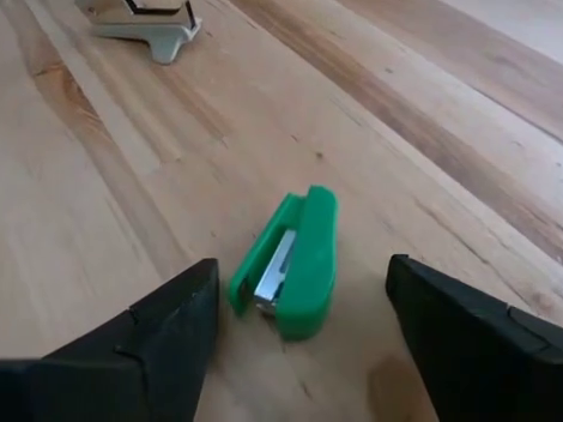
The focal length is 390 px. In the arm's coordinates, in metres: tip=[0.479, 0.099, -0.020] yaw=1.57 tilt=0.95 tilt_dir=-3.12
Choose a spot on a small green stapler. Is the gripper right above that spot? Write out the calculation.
Small green stapler: at (283, 278)
Going straight down, the gripper lands at: (312, 272)
Offset right in the image ≈ -0.008 m
Offset up in the image ≈ -0.009 m
Image right, in the arm's axes = (cos(yaw), sin(yaw)) = (cos(1.57), sin(1.57)) = (0.001, 1.000)
Image up, in the arm's axes = (-sin(yaw), cos(yaw)) = (-1.000, 0.001)
Move = offset right × image right + offset up × image up = -0.008 × (0.001, 1.000) + (-0.009) × (-1.000, 0.001) = (0.009, -0.008) m
Target = tip + move = (0.479, 0.099) + (0.009, -0.008) = (0.488, 0.091) m
Length of the move = √(0.009² + (-0.008)²) = 0.012 m
Lined up (within 0.02 m)? 0.012 < 0.02, so yes
